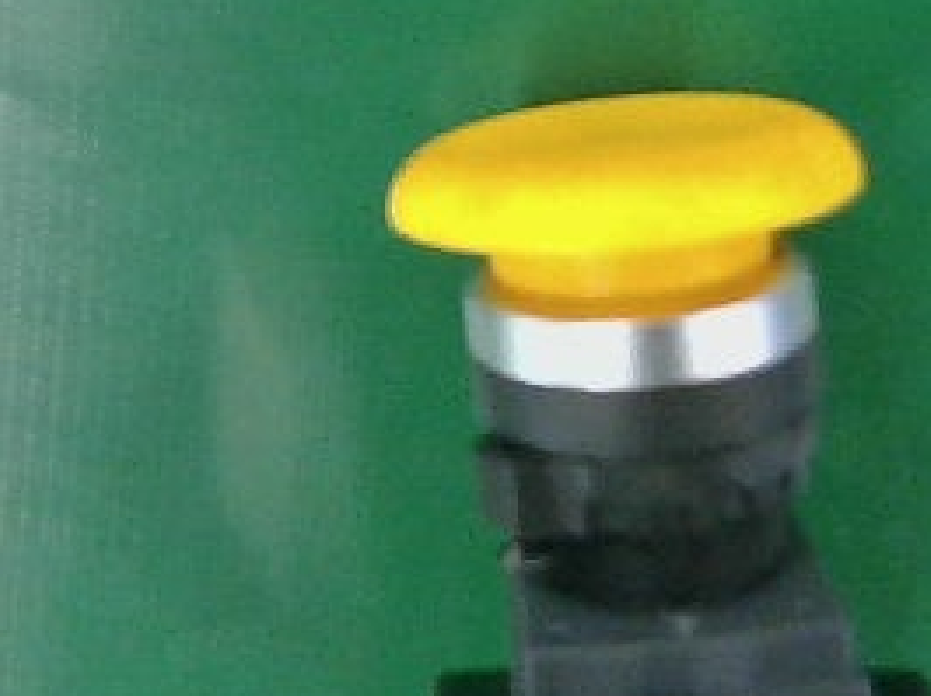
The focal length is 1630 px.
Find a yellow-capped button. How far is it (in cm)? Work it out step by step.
Pixel: (635, 201)
Edges: (394, 225), (858, 189)
Size in the image = √((858 − 394)² + (225 − 189)²) = 465 px
Physical size ≈ 4.0 cm
Distance from the camera = focal length × physical size / size in the image = 1630 × 4.0 / 465 = 14.0 cm
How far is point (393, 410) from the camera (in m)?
0.158
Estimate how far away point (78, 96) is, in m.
0.153
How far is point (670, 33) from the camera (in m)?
0.152
